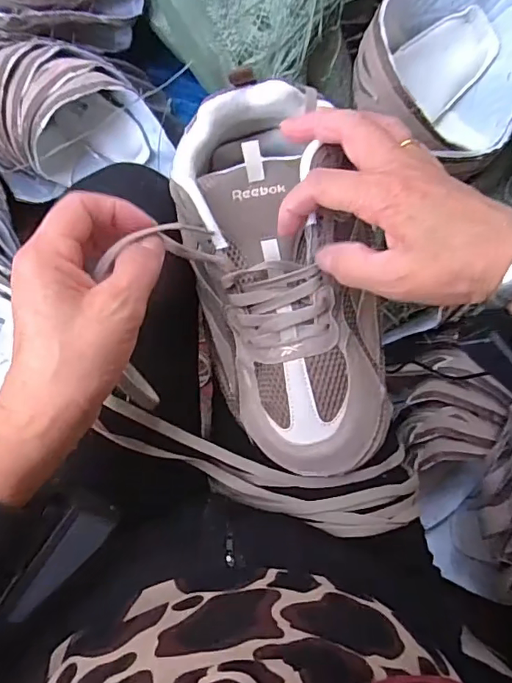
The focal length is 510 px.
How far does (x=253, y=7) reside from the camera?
0.49 m

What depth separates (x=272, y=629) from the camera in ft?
0.77

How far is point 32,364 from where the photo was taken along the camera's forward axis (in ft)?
0.78

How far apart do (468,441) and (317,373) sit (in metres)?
0.47

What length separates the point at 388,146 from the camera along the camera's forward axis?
0.897ft

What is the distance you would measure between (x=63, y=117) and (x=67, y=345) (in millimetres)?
634

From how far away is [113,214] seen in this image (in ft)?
0.93

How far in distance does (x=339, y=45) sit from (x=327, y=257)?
33.6cm

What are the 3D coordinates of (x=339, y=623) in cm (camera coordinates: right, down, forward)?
(4.0, 13.5, 24.7)

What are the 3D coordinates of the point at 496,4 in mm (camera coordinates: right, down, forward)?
(265, -371, 562)

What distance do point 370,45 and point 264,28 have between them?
0.363 ft

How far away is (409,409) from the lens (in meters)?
0.75

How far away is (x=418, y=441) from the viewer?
0.72 metres

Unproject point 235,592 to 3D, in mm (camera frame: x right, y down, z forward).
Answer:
(-10, 126, 260)

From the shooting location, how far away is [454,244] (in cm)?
24.5

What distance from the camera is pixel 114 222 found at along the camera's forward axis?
0.28 m

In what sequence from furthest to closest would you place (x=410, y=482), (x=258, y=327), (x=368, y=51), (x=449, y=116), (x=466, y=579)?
(x=466, y=579), (x=449, y=116), (x=368, y=51), (x=410, y=482), (x=258, y=327)

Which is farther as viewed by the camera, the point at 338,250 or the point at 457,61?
the point at 457,61

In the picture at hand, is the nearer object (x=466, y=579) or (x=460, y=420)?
(x=460, y=420)

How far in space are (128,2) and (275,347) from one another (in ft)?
2.11

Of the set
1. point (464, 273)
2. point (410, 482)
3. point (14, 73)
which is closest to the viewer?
point (464, 273)

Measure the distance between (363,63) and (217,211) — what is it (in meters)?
0.32

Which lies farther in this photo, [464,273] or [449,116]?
[449,116]
